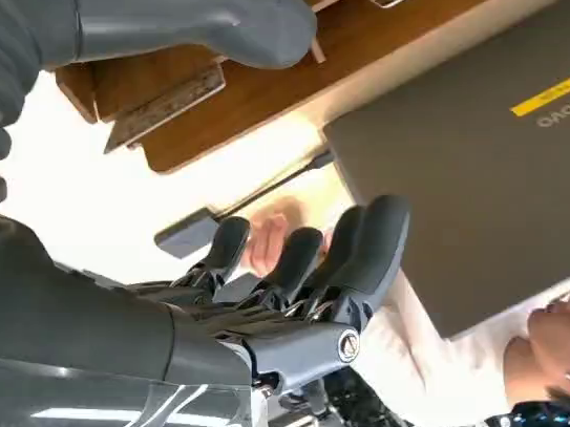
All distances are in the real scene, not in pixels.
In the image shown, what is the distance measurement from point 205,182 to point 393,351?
0.489 meters

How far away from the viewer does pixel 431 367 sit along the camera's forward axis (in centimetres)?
77.2

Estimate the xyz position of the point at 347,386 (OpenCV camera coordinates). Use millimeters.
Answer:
(283, 773, 2004)

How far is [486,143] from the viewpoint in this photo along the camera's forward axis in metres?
0.355

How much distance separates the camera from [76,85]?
20.2 cm

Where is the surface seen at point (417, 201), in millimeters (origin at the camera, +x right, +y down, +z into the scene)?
(103, -9, 347)

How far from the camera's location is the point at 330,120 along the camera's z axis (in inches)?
18.20

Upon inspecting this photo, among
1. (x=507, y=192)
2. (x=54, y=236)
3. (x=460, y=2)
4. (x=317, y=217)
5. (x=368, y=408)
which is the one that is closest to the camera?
(x=460, y=2)

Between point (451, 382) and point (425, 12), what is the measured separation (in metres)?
0.716

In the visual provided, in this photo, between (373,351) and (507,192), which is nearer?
(507,192)

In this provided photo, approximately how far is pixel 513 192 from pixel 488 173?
1.06 inches

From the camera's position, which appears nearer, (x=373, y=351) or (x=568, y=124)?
(x=568, y=124)

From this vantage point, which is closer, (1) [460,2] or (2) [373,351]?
(1) [460,2]

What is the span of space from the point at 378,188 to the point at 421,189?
3.6 centimetres

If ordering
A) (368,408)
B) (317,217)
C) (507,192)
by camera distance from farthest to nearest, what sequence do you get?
(368,408), (317,217), (507,192)

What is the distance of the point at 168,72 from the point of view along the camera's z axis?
206 mm

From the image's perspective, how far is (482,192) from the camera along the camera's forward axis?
0.327m

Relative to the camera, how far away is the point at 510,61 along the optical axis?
0.404 meters

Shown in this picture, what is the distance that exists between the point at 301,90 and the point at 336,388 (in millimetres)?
1978

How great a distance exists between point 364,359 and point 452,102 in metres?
0.526

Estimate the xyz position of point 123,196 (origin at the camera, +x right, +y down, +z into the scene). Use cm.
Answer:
(-15.3, -1.6, 44.4)

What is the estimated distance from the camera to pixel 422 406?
777mm

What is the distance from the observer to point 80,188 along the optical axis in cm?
41.1
